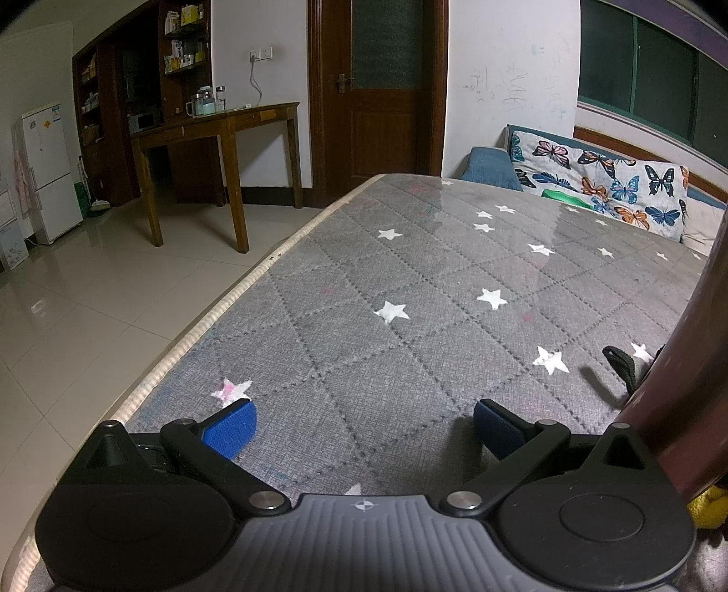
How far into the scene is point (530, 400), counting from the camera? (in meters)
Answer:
0.15
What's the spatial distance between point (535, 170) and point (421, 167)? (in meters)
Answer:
0.80
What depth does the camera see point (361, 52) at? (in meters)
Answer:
1.75
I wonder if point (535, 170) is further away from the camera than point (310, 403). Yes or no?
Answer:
Yes
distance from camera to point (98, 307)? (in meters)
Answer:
1.28
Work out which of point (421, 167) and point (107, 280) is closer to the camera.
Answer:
point (107, 280)
